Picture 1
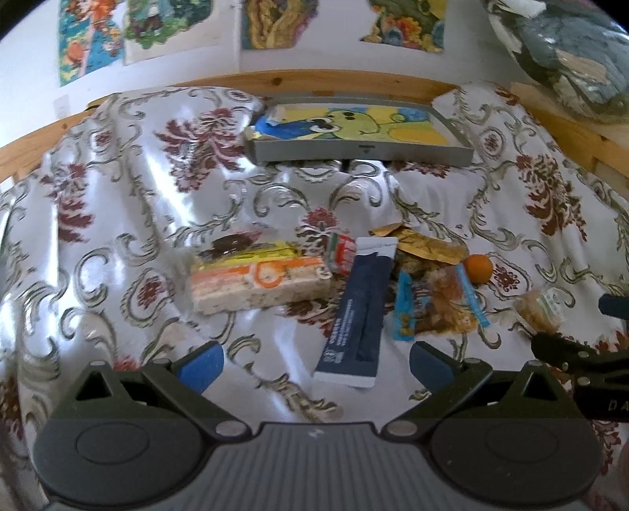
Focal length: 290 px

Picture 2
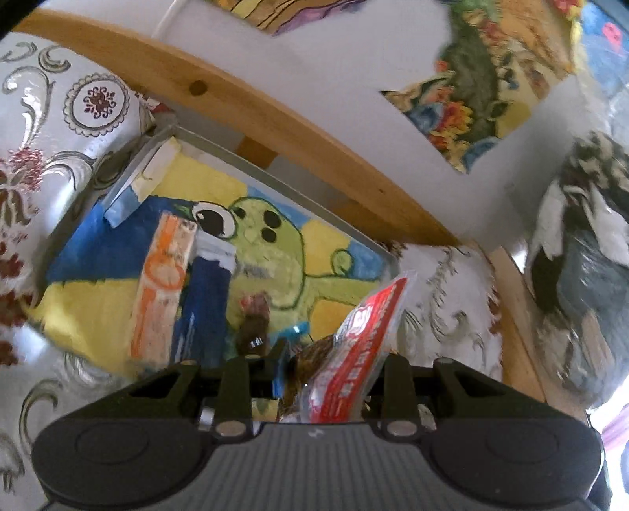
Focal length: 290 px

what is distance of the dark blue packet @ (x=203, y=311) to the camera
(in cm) 21.4
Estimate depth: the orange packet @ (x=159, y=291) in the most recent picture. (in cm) 19.0
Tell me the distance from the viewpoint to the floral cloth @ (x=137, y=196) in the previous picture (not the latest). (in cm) 30.6
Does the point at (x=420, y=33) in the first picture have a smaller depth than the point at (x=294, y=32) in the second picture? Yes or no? no
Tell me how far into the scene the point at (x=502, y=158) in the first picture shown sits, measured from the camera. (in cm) 40.4
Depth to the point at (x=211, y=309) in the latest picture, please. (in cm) 22.1
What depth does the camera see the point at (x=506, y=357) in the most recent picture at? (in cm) 48.5
